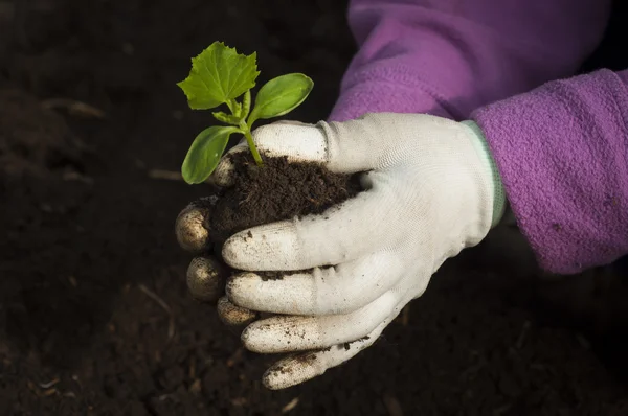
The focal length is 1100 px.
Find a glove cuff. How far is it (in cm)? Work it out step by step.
Pixel: (492, 169)
Edge pixels: (473, 121), (502, 216)
Size in the image = √((502 - 473)² + (216 - 121)²) = 99 px
Physical size ≈ 5.8 cm
Depth = focal length · physical size / size in the image = 1100 · 5.8 / 99 = 64.4 cm
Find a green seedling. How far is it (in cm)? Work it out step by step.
Pixel: (233, 93)
Edge pixels: (181, 172), (259, 71)
Size in the image = √((259 - 181)² + (172 - 71)²) = 128 px
Physical size ≈ 6.7 cm
Depth = focal length · physical size / size in the image = 1100 · 6.7 / 128 = 57.6 cm
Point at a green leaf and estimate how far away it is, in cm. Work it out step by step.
Pixel: (219, 76)
Edge pixels: (185, 94), (255, 56)
Size in the image = √((255 - 185)² + (94 - 56)²) = 80 px
Physical size ≈ 4.1 cm
Depth = focal length · physical size / size in the image = 1100 · 4.1 / 80 = 56.4 cm
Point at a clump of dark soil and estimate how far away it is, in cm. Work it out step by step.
Pixel: (274, 194)
Edge pixels: (209, 210), (355, 176)
Size in the image = √((355 - 209)² + (210 - 176)²) = 150 px
Physical size ≈ 8.1 cm
Depth = focal length · physical size / size in the image = 1100 · 8.1 / 150 = 59.4 cm
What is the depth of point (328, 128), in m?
0.606
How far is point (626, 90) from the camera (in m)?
0.626
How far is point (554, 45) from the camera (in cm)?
77.6
